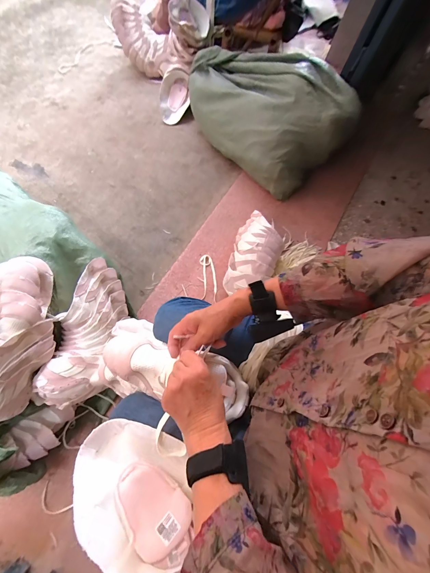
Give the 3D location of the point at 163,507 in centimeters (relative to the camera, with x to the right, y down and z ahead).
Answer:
(-7.2, 31.2, 35.1)

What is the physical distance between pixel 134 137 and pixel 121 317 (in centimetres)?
104.5

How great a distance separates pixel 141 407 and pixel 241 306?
0.241 meters

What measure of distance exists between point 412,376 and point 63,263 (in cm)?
81.6

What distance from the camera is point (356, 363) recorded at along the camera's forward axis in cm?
24.6

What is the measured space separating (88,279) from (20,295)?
0.156m

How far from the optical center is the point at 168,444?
0.366 m

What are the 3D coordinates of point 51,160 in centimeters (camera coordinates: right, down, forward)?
(-81.5, -62.9, 124.1)

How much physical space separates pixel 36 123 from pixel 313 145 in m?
1.428

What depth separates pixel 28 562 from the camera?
2.152ft

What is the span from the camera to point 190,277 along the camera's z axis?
0.980 m

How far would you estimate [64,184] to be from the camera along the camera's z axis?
3.837ft

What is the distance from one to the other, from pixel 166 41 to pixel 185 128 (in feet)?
1.653

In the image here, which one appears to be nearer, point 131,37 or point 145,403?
point 145,403

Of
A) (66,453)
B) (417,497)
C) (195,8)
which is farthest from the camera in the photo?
(195,8)

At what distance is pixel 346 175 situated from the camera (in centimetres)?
118.7

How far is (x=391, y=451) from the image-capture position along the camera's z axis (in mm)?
175

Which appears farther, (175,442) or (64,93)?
(64,93)

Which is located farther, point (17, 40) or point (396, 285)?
point (17, 40)

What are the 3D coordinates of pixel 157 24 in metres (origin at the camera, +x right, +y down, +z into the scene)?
(-0.320, -1.468, 1.394)

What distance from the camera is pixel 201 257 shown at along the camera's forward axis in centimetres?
101.1

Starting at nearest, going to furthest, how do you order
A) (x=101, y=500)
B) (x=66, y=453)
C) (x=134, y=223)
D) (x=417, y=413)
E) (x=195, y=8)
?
(x=417, y=413), (x=101, y=500), (x=66, y=453), (x=134, y=223), (x=195, y=8)

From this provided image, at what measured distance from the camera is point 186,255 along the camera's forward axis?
3.339 feet
